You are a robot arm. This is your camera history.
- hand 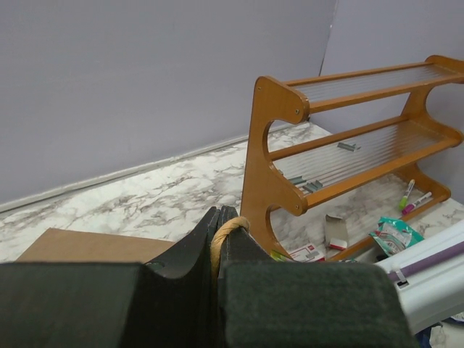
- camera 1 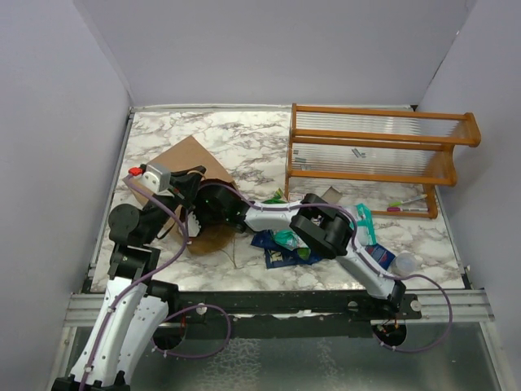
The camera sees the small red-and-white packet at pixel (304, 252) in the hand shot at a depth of 51.6 centimetres.
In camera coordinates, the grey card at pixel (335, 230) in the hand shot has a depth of 58.1 centimetres.
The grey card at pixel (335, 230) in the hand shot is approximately 4.9 centimetres in width.
